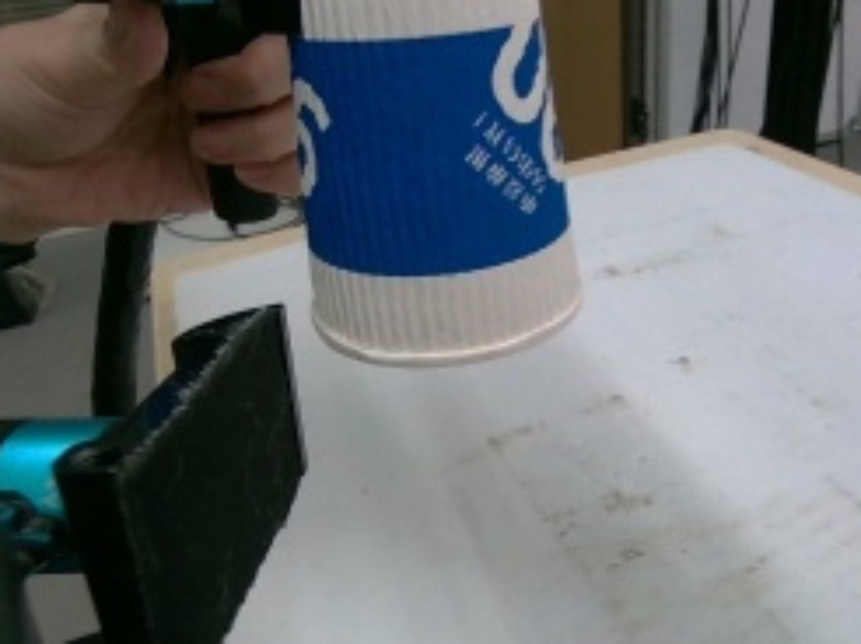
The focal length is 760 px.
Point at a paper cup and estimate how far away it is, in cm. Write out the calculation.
Pixel: (446, 278)
Opposite edges: (305, 173), (556, 152)
Size in the image = √((556 - 305)² + (173 - 152)²) = 252 px
Physical size ≈ 6.0 cm
Distance from the camera = focal length · physical size / size in the image = 760 · 6.0 / 252 = 18.1 cm
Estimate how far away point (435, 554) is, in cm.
31.6
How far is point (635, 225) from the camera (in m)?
0.581
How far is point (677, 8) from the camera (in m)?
1.960
